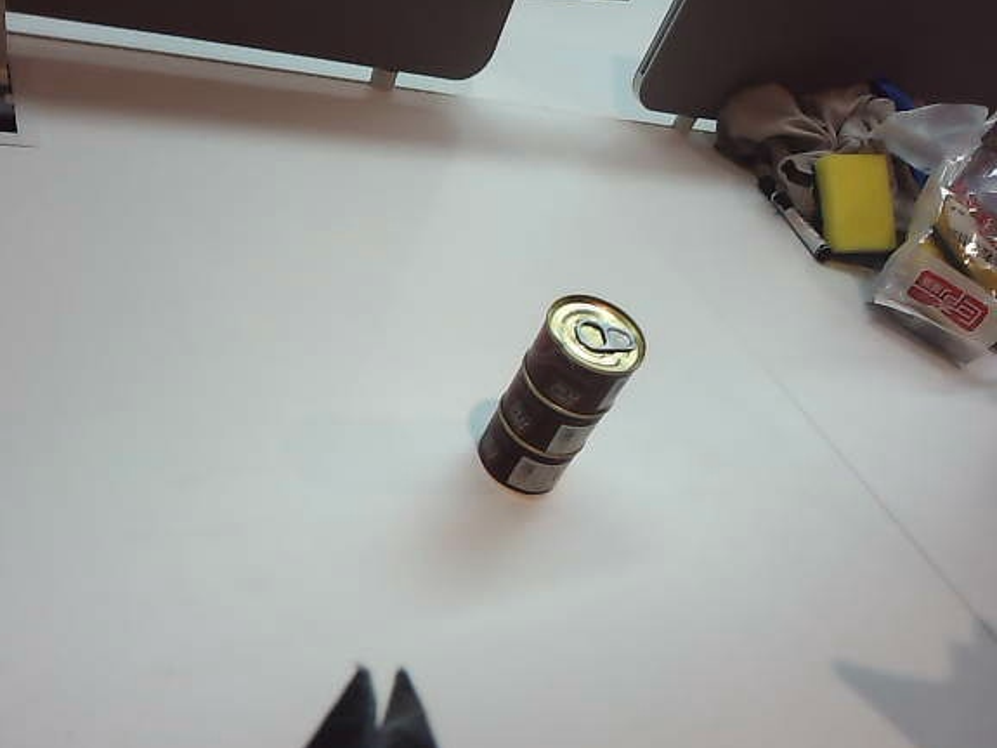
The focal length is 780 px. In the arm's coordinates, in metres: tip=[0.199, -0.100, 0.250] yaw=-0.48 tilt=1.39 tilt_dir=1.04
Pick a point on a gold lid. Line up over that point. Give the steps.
Gold lid: pixel (593, 332)
Spot straight below the gripper: below the image
Offset right in the image ≈ 0.114 m
Offset up in the image ≈ 0.276 m
Image right, in the arm's axes = (cos(yaw), sin(yaw)) = (cos(-0.48), sin(-0.48)) = (0.887, -0.462)
Image up, in the arm's axes = (-sin(yaw), cos(yaw)) = (0.462, 0.887)
Move = offset right × image right + offset up × image up = 0.114 × (0.887, -0.462) + 0.276 × (0.462, 0.887) = (0.229, 0.192) m
Goal = tip + move = (0.199, -0.100) + (0.229, 0.192) = (0.428, 0.092) m
Length of the move = √(0.229² + 0.192²) = 0.299 m
Lined up already (within 0.02 m)? 0.299 ≥ 0.02, so no
